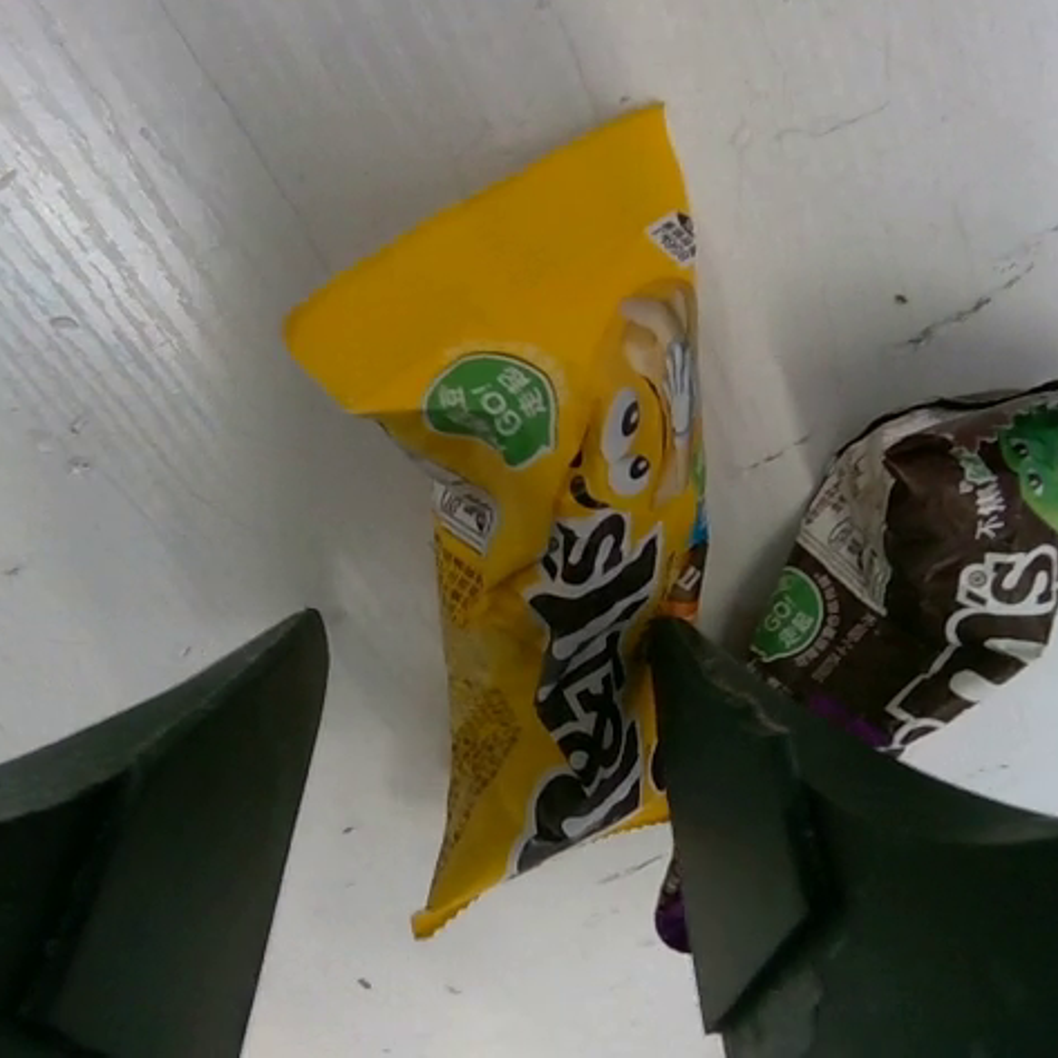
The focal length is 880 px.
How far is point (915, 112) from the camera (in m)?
0.125
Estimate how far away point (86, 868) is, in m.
0.068
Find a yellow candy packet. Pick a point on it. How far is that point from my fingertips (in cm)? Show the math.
Where the fingertips would meet: at (486, 632), depth ≈ 14.9 cm
Yellow candy packet: at (515, 341), depth ≈ 10.1 cm
Ahead = object depth - fingertip depth = 10.1 - 14.9 = -4.8 cm
Right of the fingertips ≈ 0.5 cm
Down from the fingertips ≈ -3.9 cm
Straight-line distance = √(ahead² + right² + down²) = √((-4.8)² + 0.5² + (-3.9)²) = 6.2 cm
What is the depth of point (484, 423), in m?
0.100
